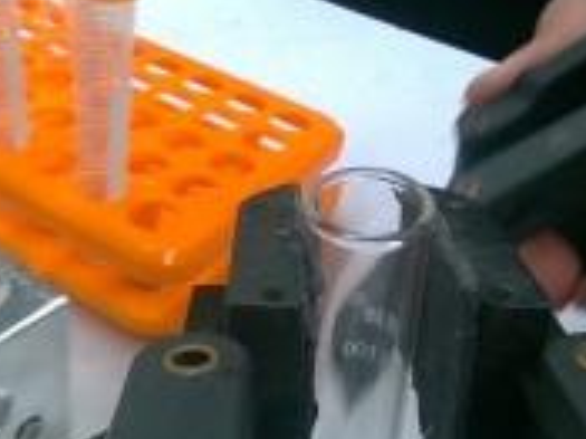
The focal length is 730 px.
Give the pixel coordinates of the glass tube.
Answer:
[359, 340]

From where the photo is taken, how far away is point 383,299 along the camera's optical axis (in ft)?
0.298

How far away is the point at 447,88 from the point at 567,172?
331 mm

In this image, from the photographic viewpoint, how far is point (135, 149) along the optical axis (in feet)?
0.883

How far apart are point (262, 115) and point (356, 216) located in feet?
0.696

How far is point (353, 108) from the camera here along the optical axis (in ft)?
1.421

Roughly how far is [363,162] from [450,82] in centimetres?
13.4

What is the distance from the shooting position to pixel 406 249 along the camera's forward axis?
8.9cm

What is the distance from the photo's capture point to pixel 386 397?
0.096 meters

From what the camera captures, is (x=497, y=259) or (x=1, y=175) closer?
(x=497, y=259)

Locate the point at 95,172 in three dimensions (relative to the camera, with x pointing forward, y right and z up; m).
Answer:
(0.234, -0.064, 0.015)

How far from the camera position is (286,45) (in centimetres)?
49.2

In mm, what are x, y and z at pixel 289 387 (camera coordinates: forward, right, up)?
(80, 0, -19)

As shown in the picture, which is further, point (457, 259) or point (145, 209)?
point (145, 209)

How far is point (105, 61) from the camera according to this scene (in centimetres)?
20.9

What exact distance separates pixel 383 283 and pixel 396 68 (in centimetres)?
41.8

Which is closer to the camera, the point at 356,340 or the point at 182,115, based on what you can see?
the point at 356,340

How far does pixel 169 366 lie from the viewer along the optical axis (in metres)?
0.072
